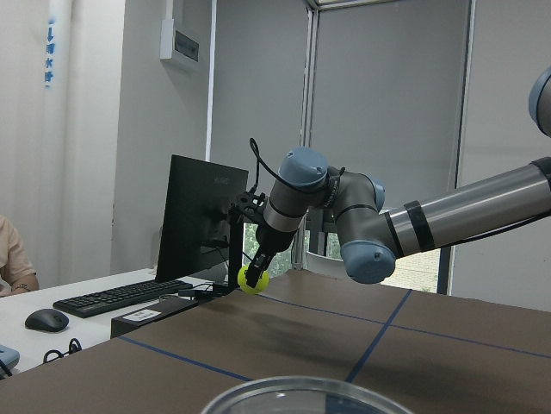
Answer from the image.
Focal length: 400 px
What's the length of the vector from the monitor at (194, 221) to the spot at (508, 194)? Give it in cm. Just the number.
75.6

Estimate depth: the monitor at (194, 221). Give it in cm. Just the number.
108.2

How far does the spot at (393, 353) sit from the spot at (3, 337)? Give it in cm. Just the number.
85.8

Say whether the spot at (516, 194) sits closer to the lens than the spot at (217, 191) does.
Yes.

